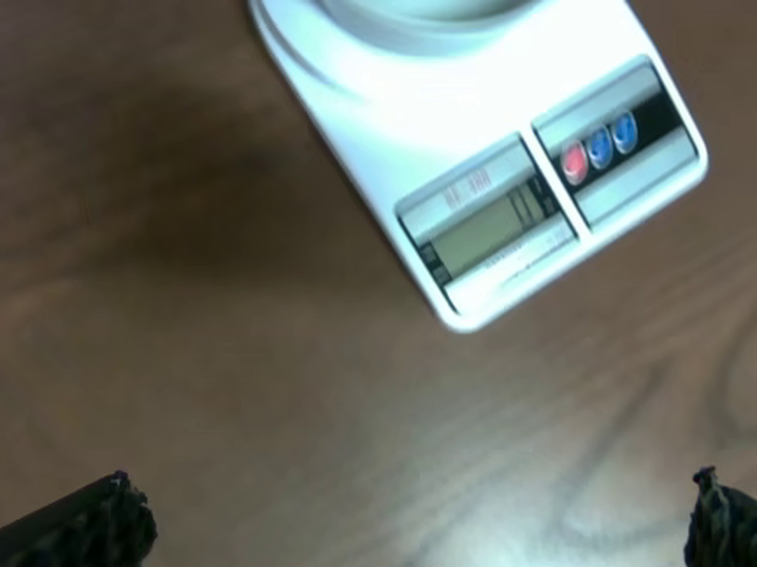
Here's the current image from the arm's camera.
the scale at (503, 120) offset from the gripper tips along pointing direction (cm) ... 19.3
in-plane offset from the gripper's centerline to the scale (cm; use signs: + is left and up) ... [-3.5, 4.0]
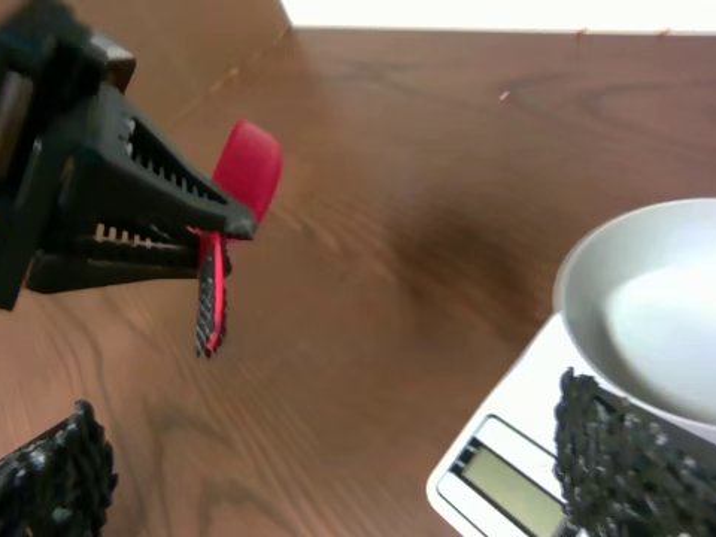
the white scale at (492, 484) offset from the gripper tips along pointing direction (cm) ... 11.4
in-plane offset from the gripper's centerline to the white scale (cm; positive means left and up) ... [-9.4, -14.2]
